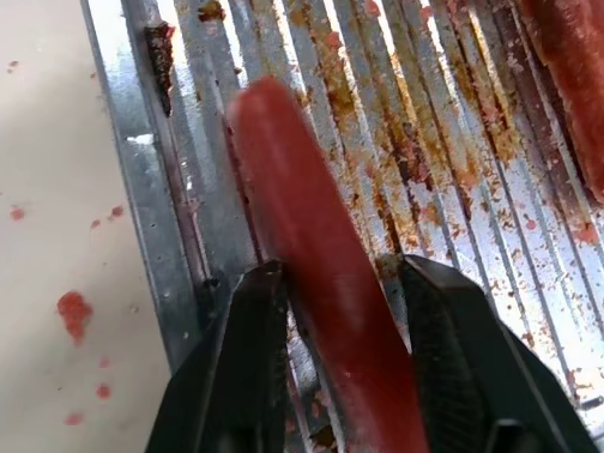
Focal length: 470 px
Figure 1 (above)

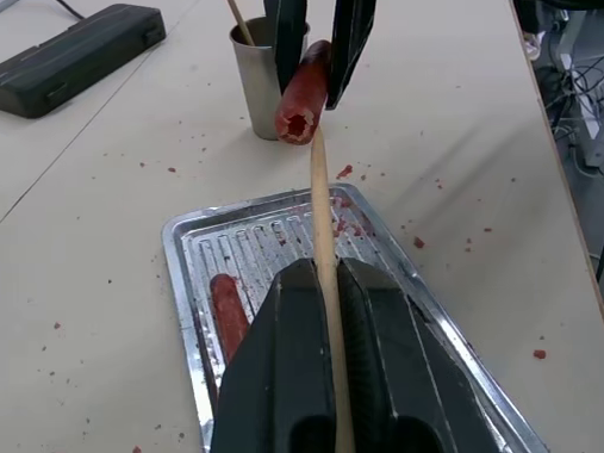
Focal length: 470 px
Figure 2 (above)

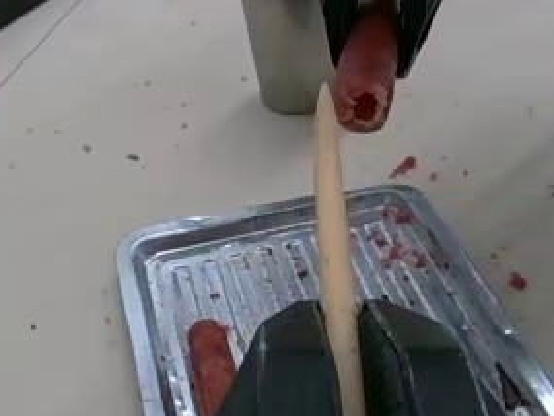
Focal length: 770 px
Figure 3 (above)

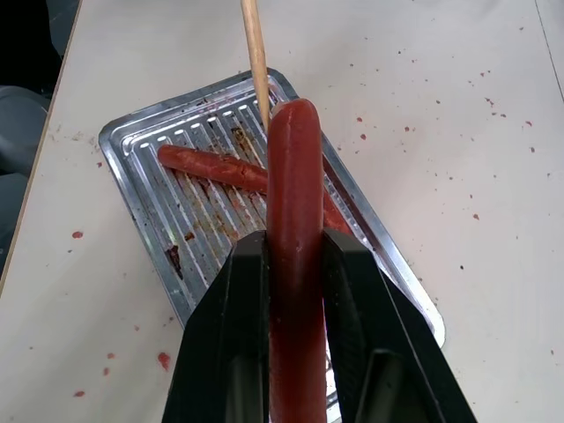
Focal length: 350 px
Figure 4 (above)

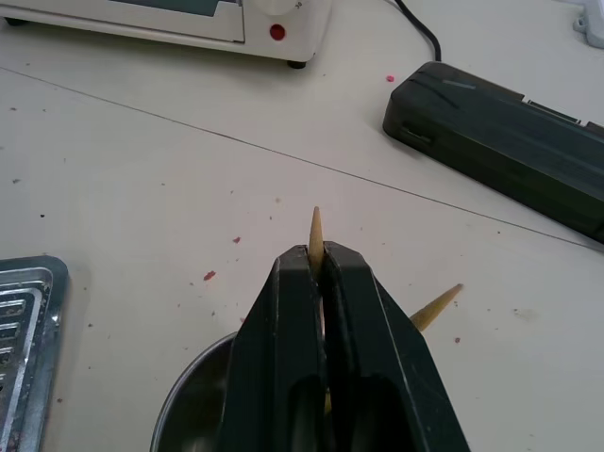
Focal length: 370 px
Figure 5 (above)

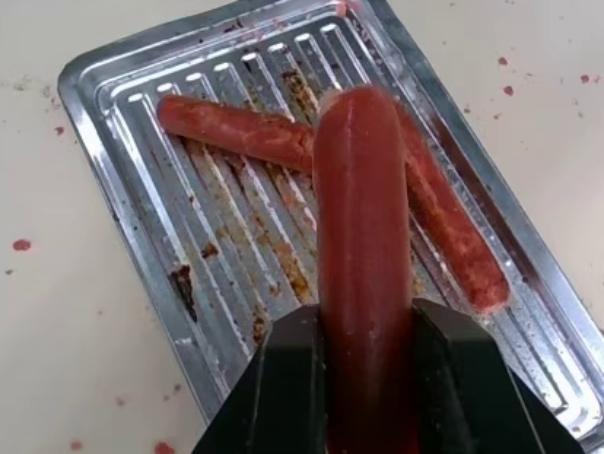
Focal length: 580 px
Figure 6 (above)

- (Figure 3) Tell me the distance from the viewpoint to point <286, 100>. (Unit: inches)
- 15.6 in.
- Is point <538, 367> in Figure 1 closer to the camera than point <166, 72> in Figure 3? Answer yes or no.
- Yes.
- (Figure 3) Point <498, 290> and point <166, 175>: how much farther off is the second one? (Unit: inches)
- 3.2 in.
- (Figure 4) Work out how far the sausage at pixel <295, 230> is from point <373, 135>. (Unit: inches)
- 7.1 in.
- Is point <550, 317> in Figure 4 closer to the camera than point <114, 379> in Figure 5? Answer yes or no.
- No.
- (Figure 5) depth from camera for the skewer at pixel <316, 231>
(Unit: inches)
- 4.0 in.
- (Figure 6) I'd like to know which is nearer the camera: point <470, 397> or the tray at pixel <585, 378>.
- Point <470, 397>.
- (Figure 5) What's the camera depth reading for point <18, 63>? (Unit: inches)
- 12.7 in.
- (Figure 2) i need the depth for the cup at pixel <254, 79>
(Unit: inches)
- 13.7 in.
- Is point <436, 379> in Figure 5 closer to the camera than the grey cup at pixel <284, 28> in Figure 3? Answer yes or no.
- Yes.
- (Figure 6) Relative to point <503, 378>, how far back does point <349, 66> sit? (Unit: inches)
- 6.4 in.
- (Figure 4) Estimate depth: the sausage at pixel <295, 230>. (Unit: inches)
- 3.5 in.
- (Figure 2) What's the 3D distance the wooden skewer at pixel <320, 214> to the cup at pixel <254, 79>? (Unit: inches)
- 10.2 in.
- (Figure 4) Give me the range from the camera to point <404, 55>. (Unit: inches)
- 10.8 in.
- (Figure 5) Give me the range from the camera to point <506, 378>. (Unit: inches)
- 7.0 in.
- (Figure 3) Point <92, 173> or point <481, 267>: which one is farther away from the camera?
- Point <92, 173>.
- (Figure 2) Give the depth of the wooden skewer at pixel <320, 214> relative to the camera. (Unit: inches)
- 4.5 in.
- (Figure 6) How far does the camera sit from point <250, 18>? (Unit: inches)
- 9.3 in.
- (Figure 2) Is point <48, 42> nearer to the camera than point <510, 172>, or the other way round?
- Point <510, 172>.
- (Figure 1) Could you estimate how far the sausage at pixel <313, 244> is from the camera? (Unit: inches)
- 3.7 in.
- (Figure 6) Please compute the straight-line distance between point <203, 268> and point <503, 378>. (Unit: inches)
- 5.7 in.
